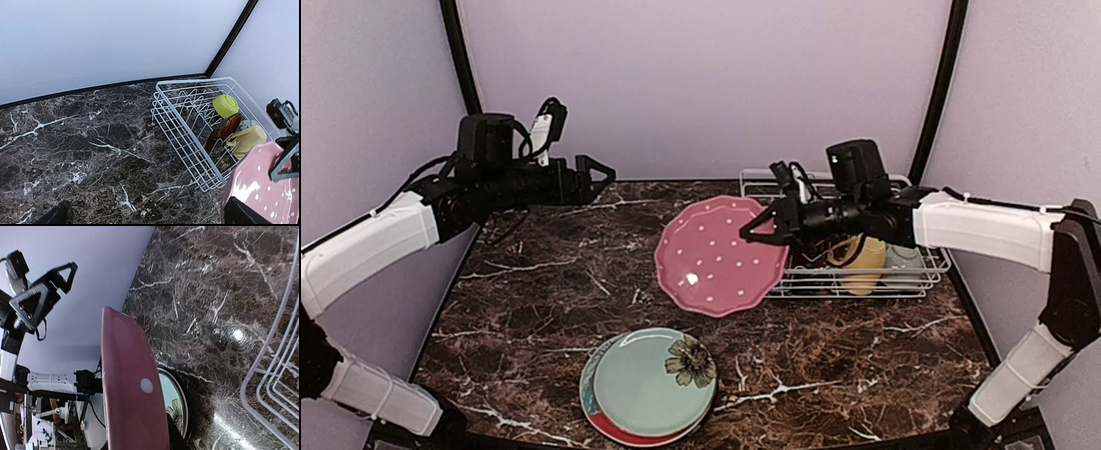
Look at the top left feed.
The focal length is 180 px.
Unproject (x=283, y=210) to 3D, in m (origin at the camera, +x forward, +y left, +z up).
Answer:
(0.216, -0.228, -0.165)

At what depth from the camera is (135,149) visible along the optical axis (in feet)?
1.466

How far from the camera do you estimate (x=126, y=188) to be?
369 mm

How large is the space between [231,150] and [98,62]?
486 millimetres

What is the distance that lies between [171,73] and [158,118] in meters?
0.291

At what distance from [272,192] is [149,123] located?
1.206 feet

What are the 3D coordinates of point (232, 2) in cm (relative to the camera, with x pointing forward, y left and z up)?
(59.3, -33.9, 44.6)

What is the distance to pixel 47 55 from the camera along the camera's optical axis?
393 millimetres

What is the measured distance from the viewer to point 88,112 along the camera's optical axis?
1.544ft

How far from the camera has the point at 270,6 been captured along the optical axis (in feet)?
1.868

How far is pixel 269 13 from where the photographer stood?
0.585m

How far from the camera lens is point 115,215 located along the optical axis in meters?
0.320

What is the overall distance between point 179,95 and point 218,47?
1.190ft

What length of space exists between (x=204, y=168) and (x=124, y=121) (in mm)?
257

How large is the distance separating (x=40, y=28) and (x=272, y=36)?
830 mm

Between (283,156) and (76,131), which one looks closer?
(283,156)

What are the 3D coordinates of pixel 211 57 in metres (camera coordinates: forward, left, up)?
(0.833, -0.305, 0.270)

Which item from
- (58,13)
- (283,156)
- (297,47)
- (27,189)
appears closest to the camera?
(283,156)

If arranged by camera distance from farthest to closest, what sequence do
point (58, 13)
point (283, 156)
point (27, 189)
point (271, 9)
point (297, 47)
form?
1. point (271, 9)
2. point (297, 47)
3. point (58, 13)
4. point (27, 189)
5. point (283, 156)

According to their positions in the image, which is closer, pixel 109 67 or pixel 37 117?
pixel 37 117

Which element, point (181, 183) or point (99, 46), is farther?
point (99, 46)

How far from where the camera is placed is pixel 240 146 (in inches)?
19.62

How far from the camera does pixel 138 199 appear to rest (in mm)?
360
